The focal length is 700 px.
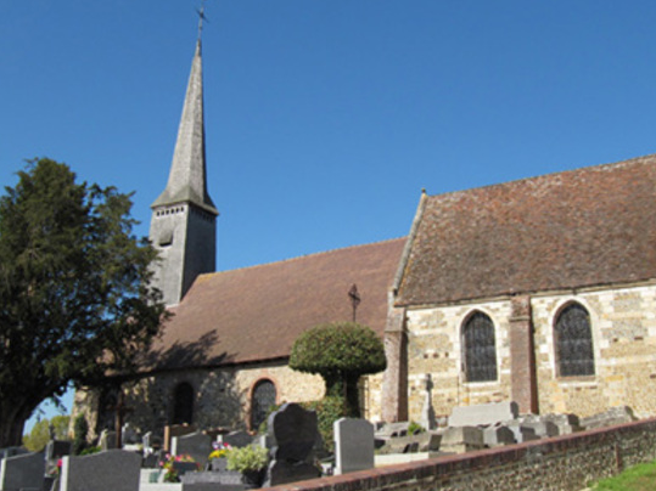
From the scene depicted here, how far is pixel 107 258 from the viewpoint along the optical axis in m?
23.9

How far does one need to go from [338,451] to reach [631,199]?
16427 mm

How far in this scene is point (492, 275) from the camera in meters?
22.0

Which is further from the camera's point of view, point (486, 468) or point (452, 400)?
point (452, 400)

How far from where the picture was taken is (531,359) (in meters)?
20.0

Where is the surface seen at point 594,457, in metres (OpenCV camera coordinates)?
(4.47, 3.56, 11.62)

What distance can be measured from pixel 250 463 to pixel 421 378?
12624mm

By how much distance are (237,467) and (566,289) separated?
44.3 ft

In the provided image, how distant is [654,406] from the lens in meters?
18.5

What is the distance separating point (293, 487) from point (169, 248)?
90.9 feet

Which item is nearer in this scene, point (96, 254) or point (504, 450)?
point (504, 450)

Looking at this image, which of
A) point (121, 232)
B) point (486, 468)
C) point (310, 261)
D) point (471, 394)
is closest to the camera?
point (486, 468)

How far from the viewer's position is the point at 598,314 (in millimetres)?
19827

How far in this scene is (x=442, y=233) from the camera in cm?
2489

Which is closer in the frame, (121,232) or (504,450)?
(504,450)

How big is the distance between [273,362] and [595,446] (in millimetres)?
13663

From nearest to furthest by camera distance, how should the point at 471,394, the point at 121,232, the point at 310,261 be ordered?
the point at 471,394, the point at 121,232, the point at 310,261

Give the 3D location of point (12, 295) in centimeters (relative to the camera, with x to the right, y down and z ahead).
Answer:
(-1017, 163, 2281)

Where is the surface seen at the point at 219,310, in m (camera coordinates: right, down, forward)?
(-4.44, 2.68, 28.83)

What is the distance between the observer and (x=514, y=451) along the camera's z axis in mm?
9582

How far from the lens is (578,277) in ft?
66.8

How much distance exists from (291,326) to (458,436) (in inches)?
466

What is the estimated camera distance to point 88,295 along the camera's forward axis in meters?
23.9
